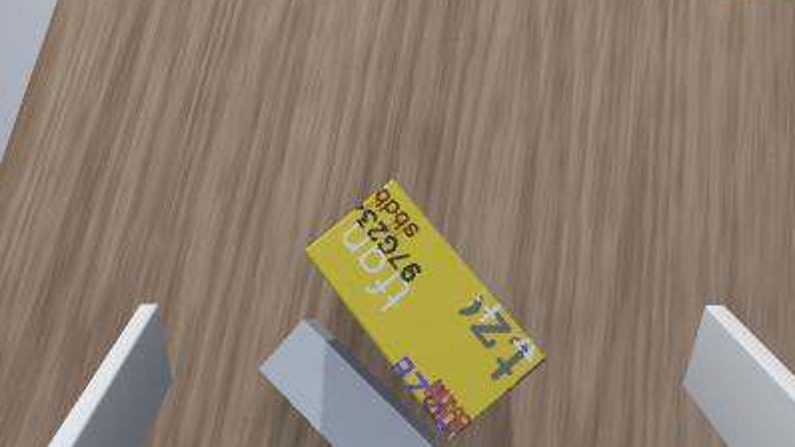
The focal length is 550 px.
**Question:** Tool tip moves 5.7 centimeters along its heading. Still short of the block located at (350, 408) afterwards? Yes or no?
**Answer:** yes

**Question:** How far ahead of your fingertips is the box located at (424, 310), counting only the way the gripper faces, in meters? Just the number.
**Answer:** 0.071

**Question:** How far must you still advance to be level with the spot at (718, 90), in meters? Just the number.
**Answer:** 0.193

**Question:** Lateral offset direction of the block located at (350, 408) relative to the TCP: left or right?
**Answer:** left

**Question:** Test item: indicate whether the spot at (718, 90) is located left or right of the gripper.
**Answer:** right

